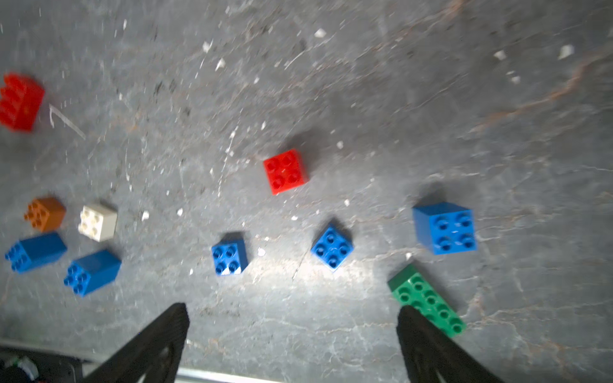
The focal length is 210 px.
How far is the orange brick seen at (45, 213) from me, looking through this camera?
28.8 cm.
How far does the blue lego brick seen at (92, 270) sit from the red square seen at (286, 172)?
26.7 cm.
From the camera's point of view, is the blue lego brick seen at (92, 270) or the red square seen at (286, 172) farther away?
The blue lego brick.
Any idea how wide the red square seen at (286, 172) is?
3.4 cm.
